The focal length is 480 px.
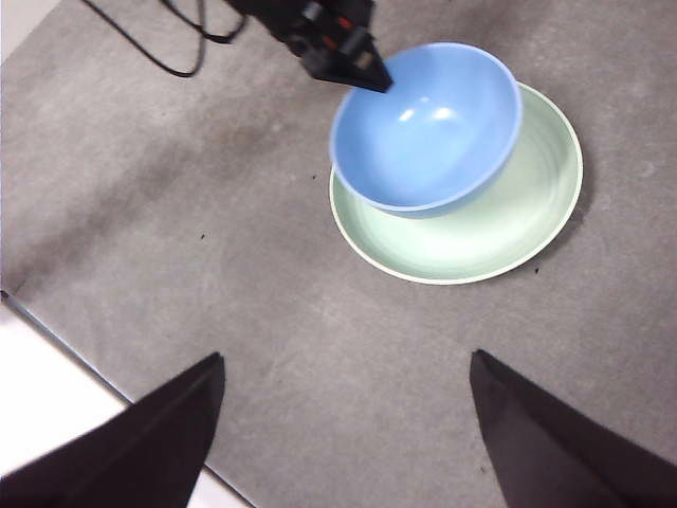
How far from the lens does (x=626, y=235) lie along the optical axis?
357 mm

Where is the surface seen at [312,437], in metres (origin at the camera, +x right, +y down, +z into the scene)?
(-0.026, 0.138, 0.357)

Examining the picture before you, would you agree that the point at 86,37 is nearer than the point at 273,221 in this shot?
No

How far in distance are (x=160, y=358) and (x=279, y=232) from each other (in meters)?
0.152

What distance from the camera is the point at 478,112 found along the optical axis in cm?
38.5

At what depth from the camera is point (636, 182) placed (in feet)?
1.221

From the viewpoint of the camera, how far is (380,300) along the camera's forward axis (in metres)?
0.388

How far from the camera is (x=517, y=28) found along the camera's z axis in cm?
46.7

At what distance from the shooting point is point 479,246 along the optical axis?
38.1 cm

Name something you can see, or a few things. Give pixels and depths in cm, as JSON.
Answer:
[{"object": "desk", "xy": [318, 350], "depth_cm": 38.4}]

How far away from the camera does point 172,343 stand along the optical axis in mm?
422

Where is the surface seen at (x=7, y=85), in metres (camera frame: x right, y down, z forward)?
(-0.473, -0.234, 0.665)

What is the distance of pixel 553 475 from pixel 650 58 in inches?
17.79

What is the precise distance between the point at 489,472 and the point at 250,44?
50.4cm

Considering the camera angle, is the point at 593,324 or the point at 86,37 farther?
the point at 86,37

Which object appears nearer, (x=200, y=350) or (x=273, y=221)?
(x=200, y=350)

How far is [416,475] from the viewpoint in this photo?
328mm

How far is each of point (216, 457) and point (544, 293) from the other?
279mm
